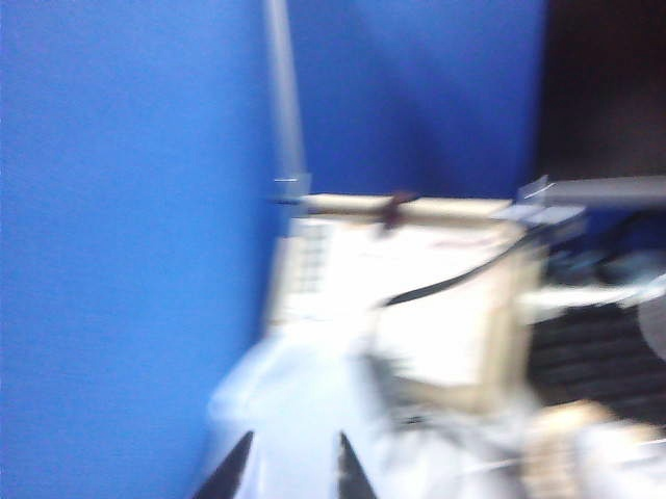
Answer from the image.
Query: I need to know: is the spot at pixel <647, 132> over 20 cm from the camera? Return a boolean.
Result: True
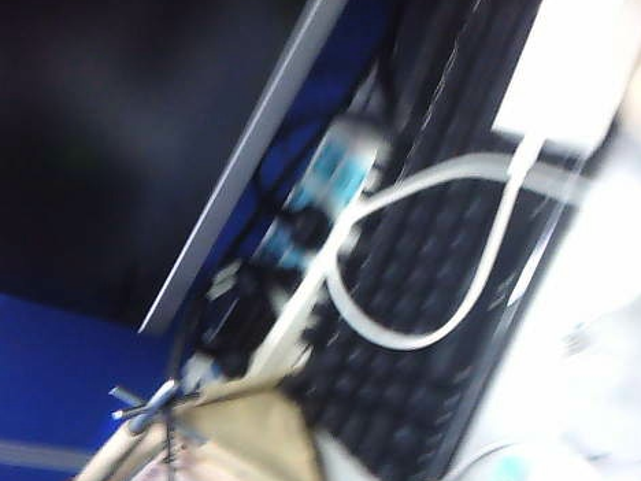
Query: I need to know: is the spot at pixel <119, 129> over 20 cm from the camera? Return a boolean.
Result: True
